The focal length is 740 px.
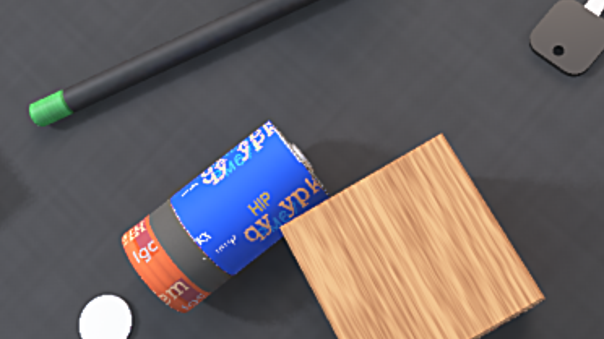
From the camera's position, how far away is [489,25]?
260 millimetres

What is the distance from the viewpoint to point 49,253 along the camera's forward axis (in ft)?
0.91

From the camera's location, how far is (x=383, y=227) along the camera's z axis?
199 mm

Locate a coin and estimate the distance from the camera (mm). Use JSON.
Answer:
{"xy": [106, 323], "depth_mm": 264}

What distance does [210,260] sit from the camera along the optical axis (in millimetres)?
233

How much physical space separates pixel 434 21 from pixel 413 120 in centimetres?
3.8

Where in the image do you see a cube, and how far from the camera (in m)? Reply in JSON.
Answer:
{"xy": [411, 261], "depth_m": 0.195}

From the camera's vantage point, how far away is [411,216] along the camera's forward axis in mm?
198

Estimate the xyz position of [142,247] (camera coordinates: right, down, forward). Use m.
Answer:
(-0.049, 0.024, 0.234)

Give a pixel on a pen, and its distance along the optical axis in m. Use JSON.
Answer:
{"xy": [202, 39], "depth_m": 0.274}

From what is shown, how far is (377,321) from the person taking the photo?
0.634ft

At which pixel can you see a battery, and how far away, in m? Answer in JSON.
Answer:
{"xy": [223, 219], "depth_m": 0.231}

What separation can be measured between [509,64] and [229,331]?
0.14 metres

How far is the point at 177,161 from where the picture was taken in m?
0.27

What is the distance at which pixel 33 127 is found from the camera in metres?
0.29

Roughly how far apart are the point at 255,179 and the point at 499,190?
83mm

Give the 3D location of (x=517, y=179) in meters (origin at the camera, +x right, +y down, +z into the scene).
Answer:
(0.073, 0.003, 0.245)

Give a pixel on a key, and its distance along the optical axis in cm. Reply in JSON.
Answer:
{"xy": [577, 30], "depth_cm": 24.9}
